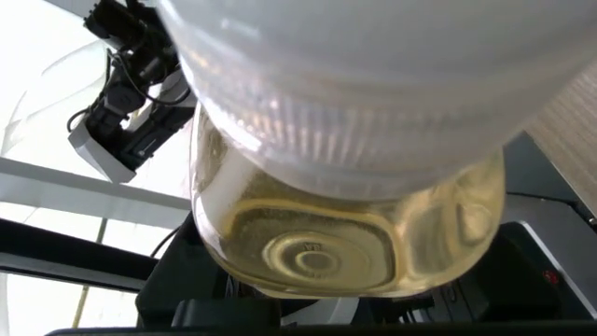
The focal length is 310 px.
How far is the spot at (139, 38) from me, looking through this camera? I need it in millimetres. 449
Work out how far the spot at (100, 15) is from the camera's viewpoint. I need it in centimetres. 41.2
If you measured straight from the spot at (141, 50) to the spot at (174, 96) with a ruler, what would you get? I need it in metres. 0.083
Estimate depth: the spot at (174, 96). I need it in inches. 20.0
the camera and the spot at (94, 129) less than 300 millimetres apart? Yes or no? No.
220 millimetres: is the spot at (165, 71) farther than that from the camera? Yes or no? Yes.
